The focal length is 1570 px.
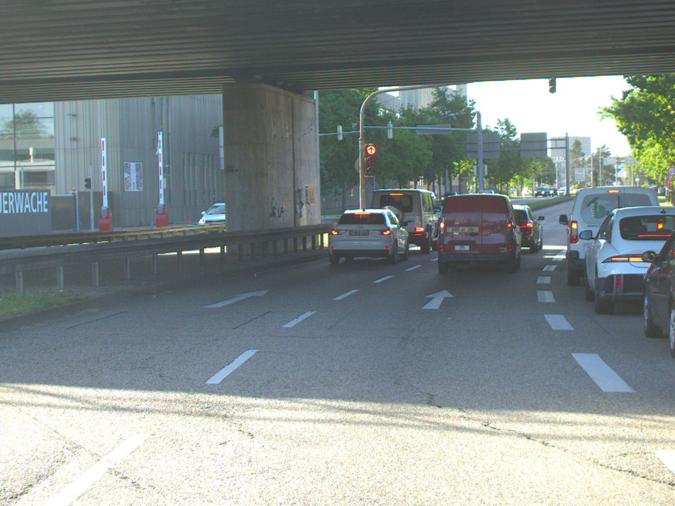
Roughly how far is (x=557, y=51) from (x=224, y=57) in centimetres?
874

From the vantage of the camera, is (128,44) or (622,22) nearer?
(622,22)

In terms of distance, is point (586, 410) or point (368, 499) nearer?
point (368, 499)

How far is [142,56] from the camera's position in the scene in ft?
131

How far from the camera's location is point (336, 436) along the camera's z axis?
31.8ft

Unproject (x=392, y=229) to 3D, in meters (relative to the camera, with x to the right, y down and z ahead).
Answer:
(1.41, -0.61, 40.11)

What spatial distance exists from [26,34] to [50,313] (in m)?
15.4

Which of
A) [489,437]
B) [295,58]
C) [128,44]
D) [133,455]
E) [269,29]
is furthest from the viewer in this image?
[295,58]

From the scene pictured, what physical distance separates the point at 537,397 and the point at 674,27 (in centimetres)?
2538

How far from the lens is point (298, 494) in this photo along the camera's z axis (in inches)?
308

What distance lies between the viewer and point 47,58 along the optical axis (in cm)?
3978

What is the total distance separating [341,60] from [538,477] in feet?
116

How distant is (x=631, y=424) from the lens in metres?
10.5

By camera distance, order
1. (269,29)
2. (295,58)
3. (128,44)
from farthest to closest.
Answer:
(295,58)
(128,44)
(269,29)

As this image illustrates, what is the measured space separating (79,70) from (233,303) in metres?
25.5

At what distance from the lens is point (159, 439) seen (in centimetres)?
950

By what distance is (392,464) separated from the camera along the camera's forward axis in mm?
8818

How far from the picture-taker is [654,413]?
10917mm

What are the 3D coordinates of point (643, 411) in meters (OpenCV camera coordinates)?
(2.13, 1.10, 11.02)

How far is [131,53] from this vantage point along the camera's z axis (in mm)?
38982

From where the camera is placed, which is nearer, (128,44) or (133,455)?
(133,455)

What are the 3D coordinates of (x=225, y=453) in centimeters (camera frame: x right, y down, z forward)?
(-65, 115, 903)

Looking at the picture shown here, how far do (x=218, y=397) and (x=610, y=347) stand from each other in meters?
5.48
